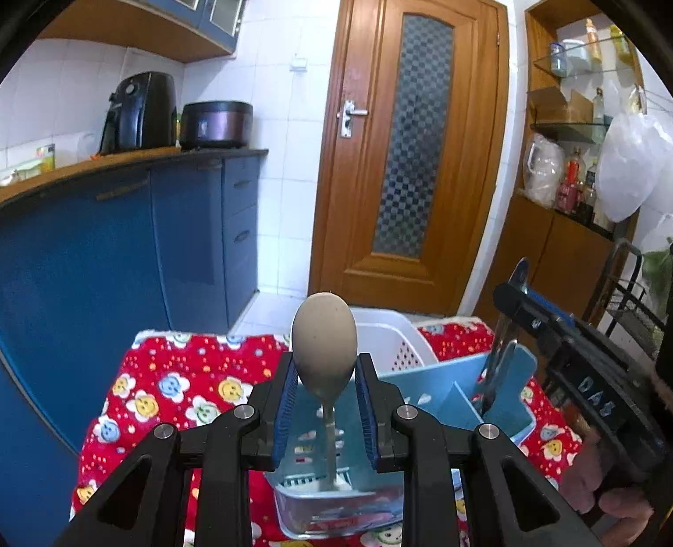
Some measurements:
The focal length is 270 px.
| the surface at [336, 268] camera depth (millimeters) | 1385 |
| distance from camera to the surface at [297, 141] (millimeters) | 1155 |
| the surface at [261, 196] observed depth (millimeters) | 1275 |
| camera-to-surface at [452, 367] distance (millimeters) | 155 |
